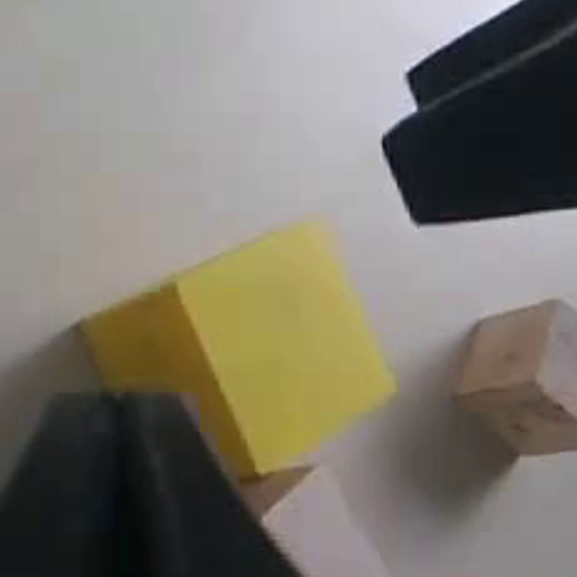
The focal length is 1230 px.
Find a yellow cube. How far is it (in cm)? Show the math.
Position in the image: (261, 335)
Edge pixels: (200, 268), (286, 462)
Apparent span = √((286 − 200)² + (462 − 268)²) = 212 px
Actual span ≈ 5.9 cm
Distance = focal length × actual span ÷ apparent span = 1230 × 5.9 ÷ 212 = 34.2 cm
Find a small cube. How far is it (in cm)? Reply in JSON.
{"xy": [538, 375], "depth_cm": 43.7}
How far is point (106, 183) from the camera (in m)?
0.420
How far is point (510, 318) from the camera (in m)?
0.473
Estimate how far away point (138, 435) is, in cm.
10.4
